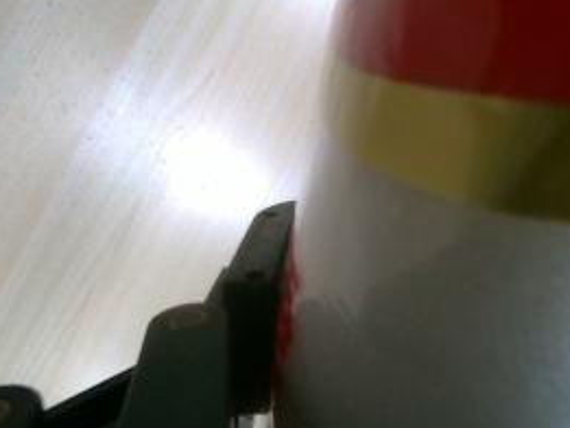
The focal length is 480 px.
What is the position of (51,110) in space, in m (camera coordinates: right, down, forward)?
(-0.093, -0.042, 0.203)

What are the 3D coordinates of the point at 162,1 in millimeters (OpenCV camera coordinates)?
(-57, -102, 235)

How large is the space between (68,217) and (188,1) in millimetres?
125

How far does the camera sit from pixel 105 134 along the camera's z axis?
241 millimetres

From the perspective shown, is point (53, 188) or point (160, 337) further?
point (53, 188)

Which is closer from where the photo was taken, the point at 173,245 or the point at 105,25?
the point at 105,25

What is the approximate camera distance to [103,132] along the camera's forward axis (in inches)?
9.41

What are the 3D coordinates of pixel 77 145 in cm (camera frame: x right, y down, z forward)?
(-9.2, -3.1, 22.6)

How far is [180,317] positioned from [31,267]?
189mm

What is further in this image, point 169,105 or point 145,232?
point 145,232

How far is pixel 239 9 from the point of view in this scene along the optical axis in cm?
30.6

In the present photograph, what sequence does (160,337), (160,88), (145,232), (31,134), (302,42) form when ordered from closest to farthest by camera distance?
(160,337) → (31,134) → (160,88) → (145,232) → (302,42)

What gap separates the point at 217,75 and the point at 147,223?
0.11 metres

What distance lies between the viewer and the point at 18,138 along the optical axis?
0.20 meters

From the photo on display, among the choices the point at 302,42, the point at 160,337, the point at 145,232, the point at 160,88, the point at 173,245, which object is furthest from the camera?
the point at 302,42

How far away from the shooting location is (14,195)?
0.674 feet

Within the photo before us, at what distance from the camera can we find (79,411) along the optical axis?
69 mm

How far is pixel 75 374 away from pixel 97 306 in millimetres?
49

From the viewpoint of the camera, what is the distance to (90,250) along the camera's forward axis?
0.894 feet

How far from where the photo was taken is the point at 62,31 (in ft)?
0.62

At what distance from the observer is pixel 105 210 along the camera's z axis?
0.27 meters

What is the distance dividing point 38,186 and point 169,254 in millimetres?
162

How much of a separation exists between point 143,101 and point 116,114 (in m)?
0.02
